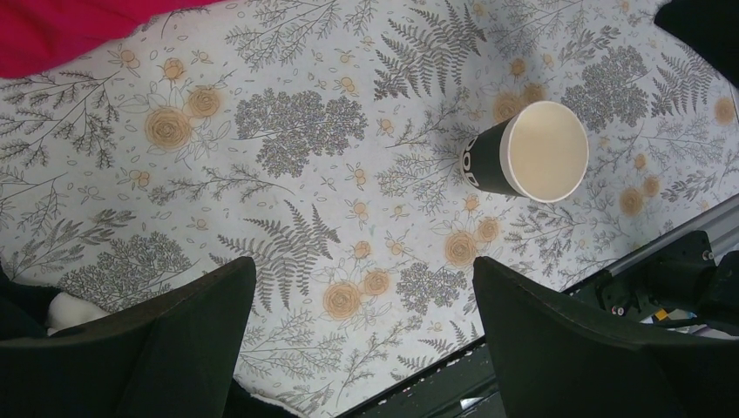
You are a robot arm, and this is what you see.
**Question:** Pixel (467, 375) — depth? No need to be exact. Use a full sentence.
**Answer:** The camera sees pixel (467, 375) at a depth of 17 inches.

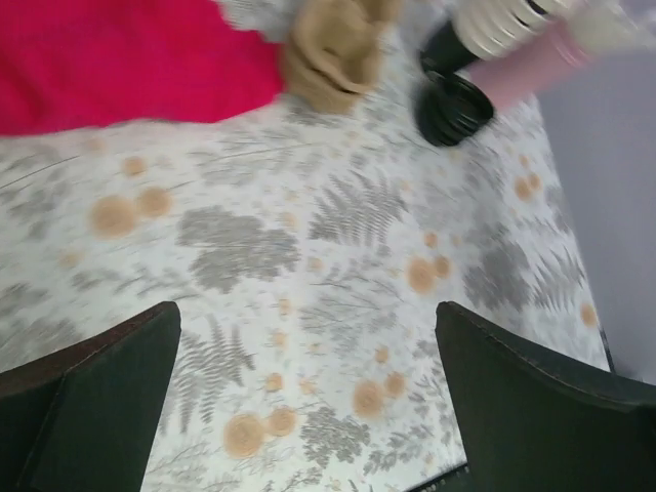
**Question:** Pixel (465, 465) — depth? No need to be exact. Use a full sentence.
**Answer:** The camera sees pixel (465, 465) at a depth of 21 inches.

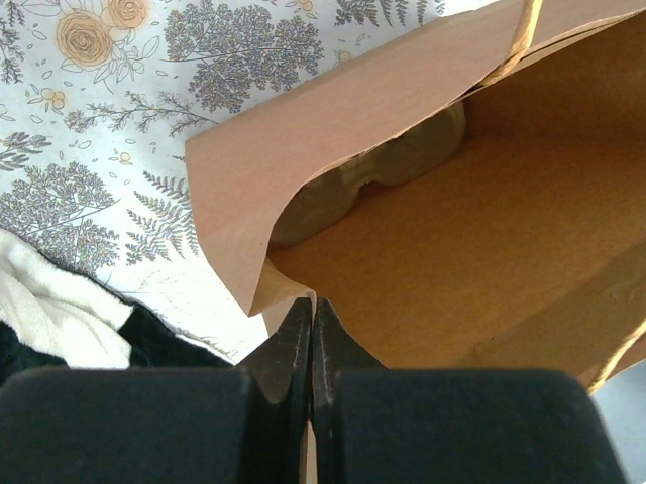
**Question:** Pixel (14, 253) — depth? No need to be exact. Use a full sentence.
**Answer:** The camera sees pixel (14, 253) at a depth of 14 inches.

